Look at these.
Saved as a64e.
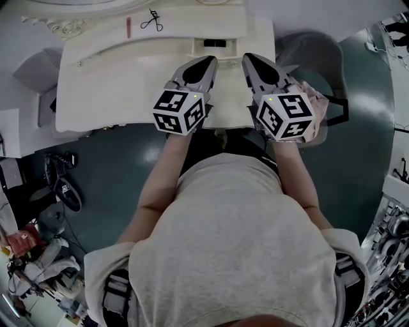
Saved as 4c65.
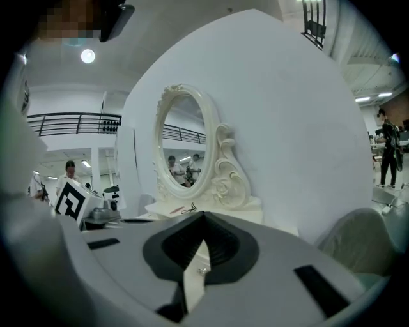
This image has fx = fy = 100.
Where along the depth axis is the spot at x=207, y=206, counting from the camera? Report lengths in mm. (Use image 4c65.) Roughly 414 millimetres.
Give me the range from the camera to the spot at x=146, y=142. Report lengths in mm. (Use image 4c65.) Roughly 937 millimetres.
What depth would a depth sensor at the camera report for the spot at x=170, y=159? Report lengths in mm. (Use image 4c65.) Roughly 640 millimetres.
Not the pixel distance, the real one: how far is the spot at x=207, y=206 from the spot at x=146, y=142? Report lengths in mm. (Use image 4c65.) Roughly 936 millimetres.
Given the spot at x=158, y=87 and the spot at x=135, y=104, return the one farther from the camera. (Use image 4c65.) The spot at x=135, y=104.
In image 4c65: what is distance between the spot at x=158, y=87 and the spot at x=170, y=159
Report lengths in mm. Roughly 788 millimetres.
